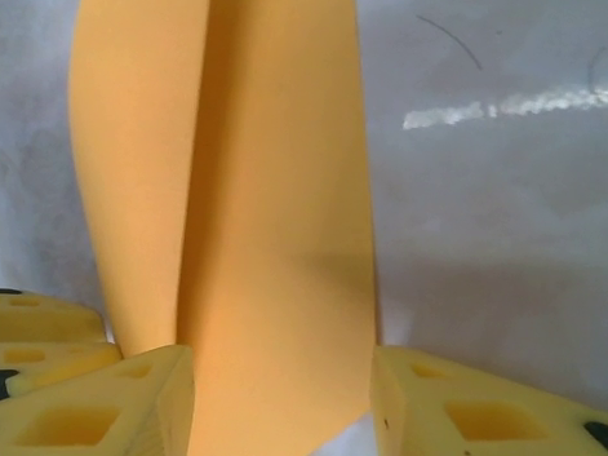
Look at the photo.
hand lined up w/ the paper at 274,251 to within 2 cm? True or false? True
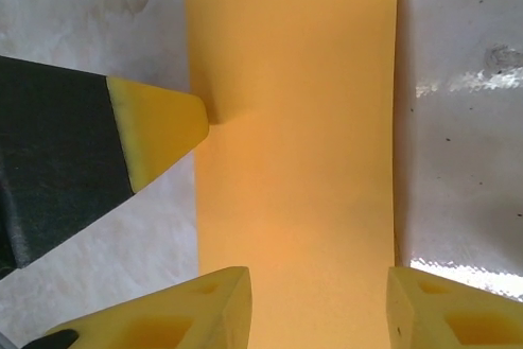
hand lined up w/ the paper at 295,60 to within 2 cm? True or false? False
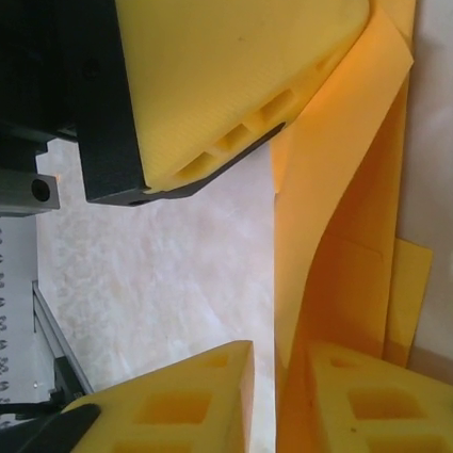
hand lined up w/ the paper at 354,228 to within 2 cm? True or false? False
